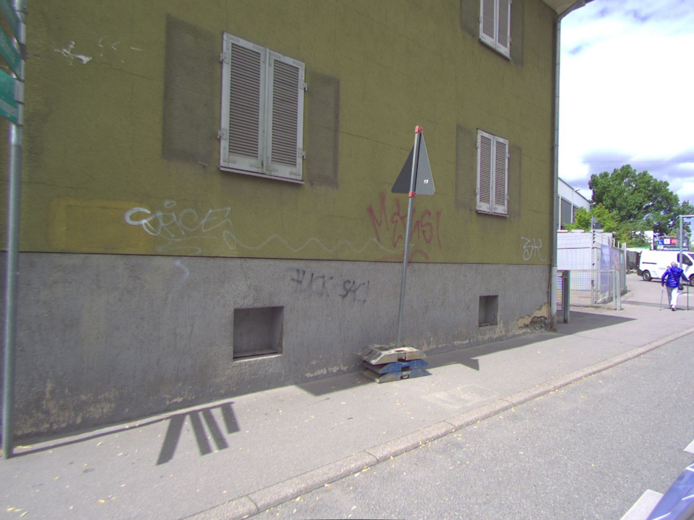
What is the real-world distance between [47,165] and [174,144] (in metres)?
1.02

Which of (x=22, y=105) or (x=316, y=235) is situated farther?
(x=316, y=235)

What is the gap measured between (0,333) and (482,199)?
6379 millimetres

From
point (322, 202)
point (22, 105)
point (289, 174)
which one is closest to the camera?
point (22, 105)

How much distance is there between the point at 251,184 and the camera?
449 centimetres

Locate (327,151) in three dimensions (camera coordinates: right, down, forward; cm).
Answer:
(-23, -124, 512)

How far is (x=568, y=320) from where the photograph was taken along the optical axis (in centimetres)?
985

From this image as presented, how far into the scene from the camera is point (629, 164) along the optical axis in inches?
2860

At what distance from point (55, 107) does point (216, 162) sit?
1327mm

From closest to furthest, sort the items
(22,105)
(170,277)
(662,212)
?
(22,105) < (170,277) < (662,212)

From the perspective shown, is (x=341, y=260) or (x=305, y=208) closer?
(x=305, y=208)

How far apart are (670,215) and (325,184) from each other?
3172 inches

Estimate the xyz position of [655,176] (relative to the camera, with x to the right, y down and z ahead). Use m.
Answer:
(50.84, -13.29, 69.97)

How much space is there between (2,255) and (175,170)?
1.44 metres

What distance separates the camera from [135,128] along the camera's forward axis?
3.78 meters

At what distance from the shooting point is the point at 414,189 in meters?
5.29

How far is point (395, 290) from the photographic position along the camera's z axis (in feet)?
19.2

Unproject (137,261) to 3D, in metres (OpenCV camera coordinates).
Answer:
(-1.84, 0.01, 3.81)

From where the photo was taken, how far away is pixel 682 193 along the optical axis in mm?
70496

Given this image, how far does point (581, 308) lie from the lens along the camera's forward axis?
12528mm

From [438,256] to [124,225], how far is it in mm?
4265

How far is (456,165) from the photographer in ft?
22.1

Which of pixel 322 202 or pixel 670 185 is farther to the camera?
pixel 670 185
